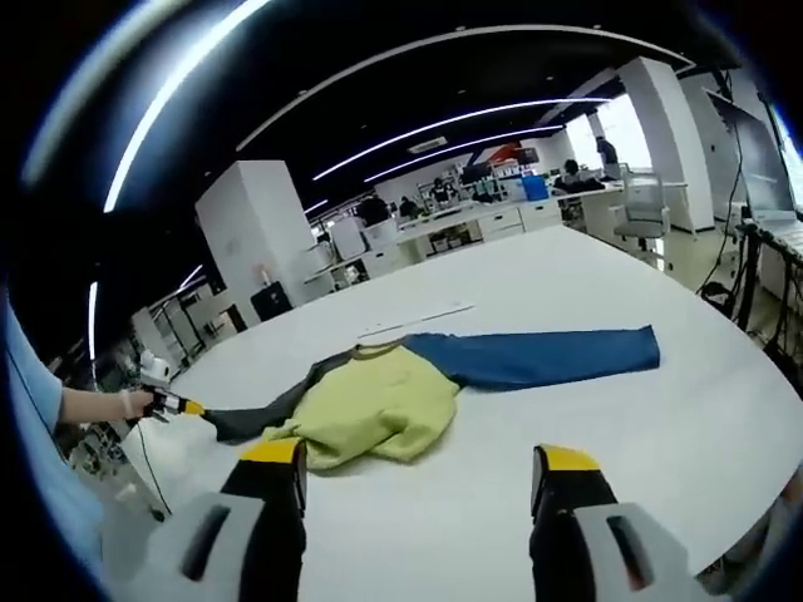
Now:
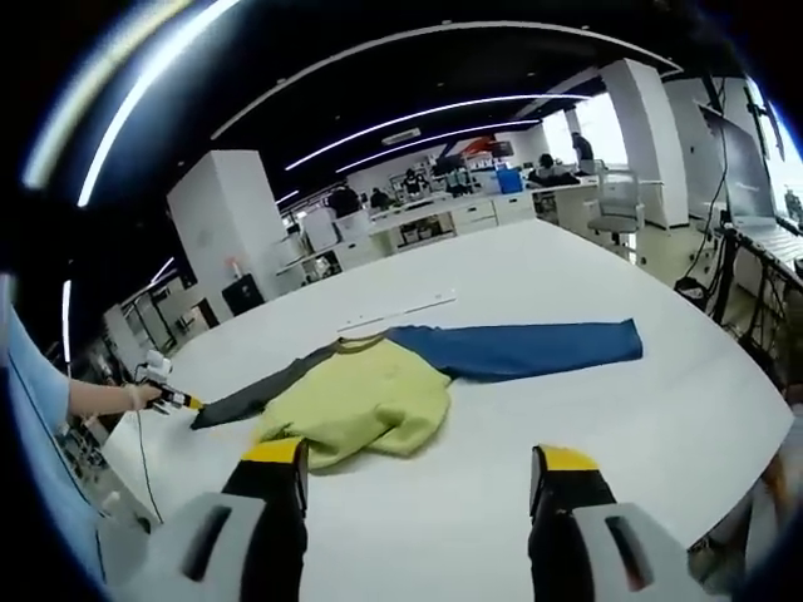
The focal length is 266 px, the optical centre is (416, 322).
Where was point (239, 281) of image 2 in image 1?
[267, 288]
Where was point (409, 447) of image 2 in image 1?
[410, 453]
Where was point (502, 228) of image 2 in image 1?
[527, 235]
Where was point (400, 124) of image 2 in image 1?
[426, 133]
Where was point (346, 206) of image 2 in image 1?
[376, 215]
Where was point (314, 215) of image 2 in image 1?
[341, 224]
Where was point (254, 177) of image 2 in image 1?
[281, 187]
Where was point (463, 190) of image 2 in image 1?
[490, 198]
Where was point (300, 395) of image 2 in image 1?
[314, 399]
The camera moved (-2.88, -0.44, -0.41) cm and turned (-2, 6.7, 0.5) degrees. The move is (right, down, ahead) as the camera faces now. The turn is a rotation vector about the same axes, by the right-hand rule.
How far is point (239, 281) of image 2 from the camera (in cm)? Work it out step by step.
Match in image 1: (267, 288)
Lens distortion: too large to triangulate
Estimated depth ≈ 228.9 cm
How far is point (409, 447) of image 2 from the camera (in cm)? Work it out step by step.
Match in image 1: (410, 453)
Lens distortion: too large to triangulate
Estimated depth ≈ 27.4 cm
